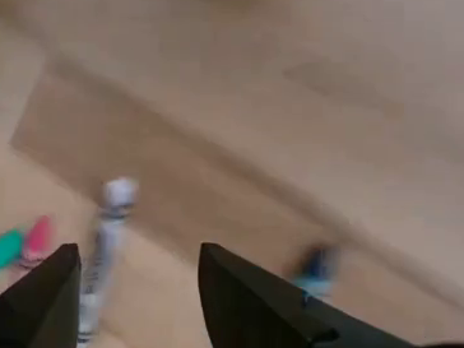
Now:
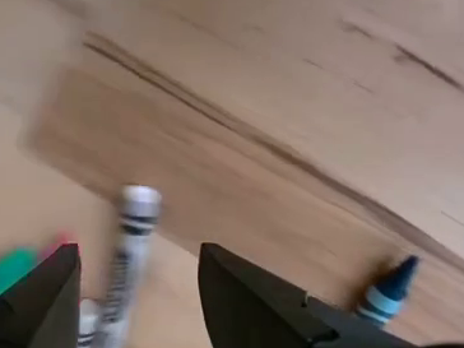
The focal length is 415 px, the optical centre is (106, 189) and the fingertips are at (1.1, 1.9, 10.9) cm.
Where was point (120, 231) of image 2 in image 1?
[99, 218]
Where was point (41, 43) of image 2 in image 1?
[23, 66]
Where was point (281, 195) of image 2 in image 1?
[227, 190]
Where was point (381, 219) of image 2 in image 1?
[309, 211]
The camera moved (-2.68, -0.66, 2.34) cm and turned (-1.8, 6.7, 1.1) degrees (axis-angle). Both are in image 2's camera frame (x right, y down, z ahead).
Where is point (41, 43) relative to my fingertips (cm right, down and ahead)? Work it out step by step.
In image 1: (23, 66)
Lens distortion: small
Without the rotation = (23, 66) rotated by (1.8, -6.7, -1.1) degrees = (-33, 50)
Parallax in x = -33 - 41 = -74 px
Pixels from centre = -33 - 106 = -139 px
Depth = (focal length * move right - pixels from centre * move ahead) / parallax = (415 * (-2.68) - (-139) * 2.34) / (-74) = (-1112.2 - (-325.26)) / (-74) = -786.94 / (-74) = 10.6 cm
Right of the camera = (x - centre x) * depth / focal length = (41 - 106) * 10.6 / 415 = -1.7 cm
Down from the camera = (y - centre y) * depth / focal length = (43 - 189) * 10.6 / 415 = -3.7 cm
Offset = (right, down, depth) - fingertips = (-1.7, -3.7, 10.6) - (1.1, 1.9, 10.9) = (-2.8, -5.6, -0.3) cm
Between the fingers? no
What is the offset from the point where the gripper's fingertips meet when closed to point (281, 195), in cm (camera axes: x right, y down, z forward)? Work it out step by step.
In image 1: (227, 190)
Lens distortion: small
Without the rotation = (227, 190) rotated by (1.8, -6.7, -1.1) degrees = (176, 175)
Parallax in x = 176 - 281 = -105 px
Pixels from centre = 176 - 106 = 70 px
Depth = (focal length * move right - pixels from centre * move ahead) / parallax = (415 * (-2.68) - 70 * 2.34) / (-105) = (-1112.2 - 163.8) / (-105) = -1276 / (-105) = 12.2 cm
Right of the camera = (x - centre x) * depth / focal length = (281 - 106) * 12.2 / 415 = 5.1 cm
Down from the camera = (y - centre y) * depth / focal length = (195 - 189) * 12.2 / 415 = 0.2 cm
Offset = (right, down, depth) - fingertips = (5.1, 0.2, 12.2) - (1.1, 1.9, 10.9) = (4.0, -1.7, 1.3) cm
Between the fingers? no
